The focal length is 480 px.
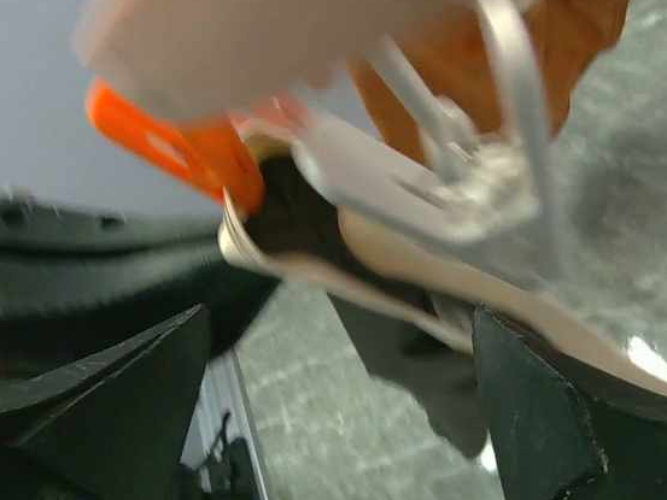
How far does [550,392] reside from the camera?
8.5cm

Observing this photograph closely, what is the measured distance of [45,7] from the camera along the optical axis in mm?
452

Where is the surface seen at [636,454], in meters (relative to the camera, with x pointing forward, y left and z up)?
(0.058, -0.039, -0.026)

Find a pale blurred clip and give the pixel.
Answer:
(443,184)

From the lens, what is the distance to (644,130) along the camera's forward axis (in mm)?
440

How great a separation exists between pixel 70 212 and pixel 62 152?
399mm

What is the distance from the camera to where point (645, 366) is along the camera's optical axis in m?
0.36

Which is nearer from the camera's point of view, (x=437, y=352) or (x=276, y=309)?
(x=437, y=352)

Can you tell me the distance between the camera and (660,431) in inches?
2.14

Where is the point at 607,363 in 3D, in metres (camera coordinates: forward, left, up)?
(0.196, -0.118, -0.049)

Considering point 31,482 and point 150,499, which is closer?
point 31,482

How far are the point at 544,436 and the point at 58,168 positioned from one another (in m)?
0.58

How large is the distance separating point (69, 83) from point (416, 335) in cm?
47.1

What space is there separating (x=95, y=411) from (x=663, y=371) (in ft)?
1.31

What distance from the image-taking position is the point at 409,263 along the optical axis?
0.524ft

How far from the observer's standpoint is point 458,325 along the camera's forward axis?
176mm

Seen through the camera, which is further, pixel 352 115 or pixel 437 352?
pixel 352 115

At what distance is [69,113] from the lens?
0.51 metres
